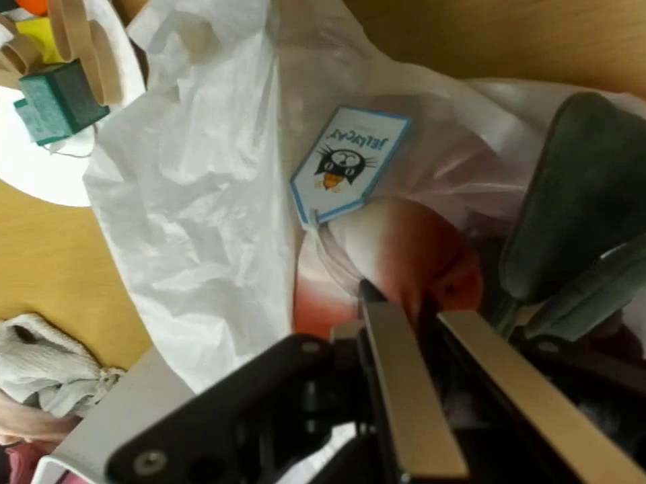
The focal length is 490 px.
Q: the depth at the spot at pixel (557, 208)?
A: Maybe 16.0 cm.
Q: Does the gap between the lens and the spot at pixel (465, 38) exceed 11 cm? (Y/N)
A: Y
Q: Checking: how far is the spot at pixel (473, 66) from my camera right now?
A: Depth: 24.4 cm.
